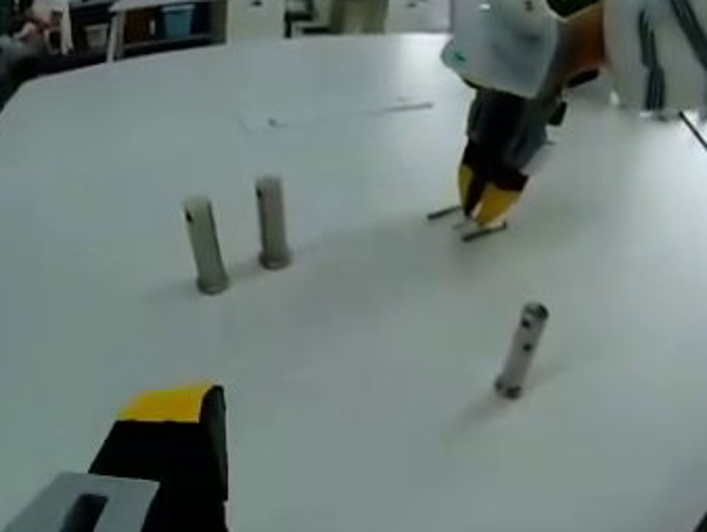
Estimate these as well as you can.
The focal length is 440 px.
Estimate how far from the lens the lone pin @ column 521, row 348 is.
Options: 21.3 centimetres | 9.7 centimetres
21.3 centimetres
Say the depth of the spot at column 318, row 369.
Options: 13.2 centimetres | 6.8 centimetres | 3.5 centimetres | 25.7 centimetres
25.7 centimetres
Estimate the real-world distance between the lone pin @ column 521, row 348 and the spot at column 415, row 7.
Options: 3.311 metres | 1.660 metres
3.311 metres
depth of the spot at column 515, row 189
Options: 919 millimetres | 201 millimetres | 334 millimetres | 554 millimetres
334 millimetres
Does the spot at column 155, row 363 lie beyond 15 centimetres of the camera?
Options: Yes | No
Yes
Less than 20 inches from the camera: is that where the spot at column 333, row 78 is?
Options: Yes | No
No
